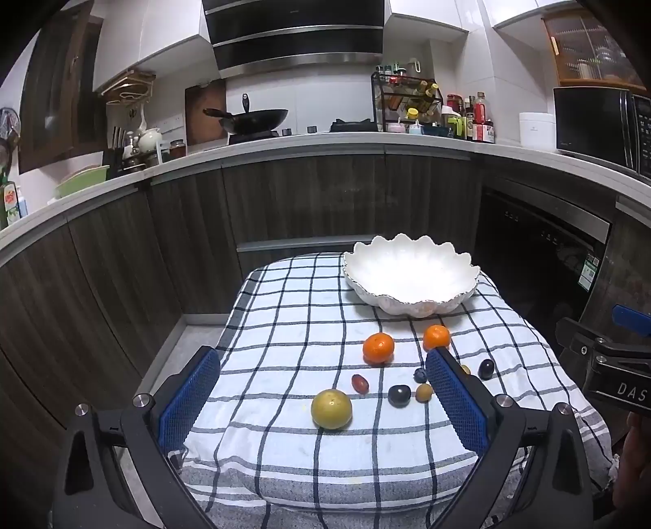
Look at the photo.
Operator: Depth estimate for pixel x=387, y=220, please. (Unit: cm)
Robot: 91.0 centimeters.
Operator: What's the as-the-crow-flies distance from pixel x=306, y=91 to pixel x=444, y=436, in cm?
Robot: 150.5 centimeters.
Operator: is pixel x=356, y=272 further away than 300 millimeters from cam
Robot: Yes.
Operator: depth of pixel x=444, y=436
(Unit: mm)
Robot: 222 millimeters.
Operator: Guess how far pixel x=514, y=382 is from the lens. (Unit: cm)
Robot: 25.7 centimeters.
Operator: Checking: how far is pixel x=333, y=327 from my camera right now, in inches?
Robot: 16.8 inches.
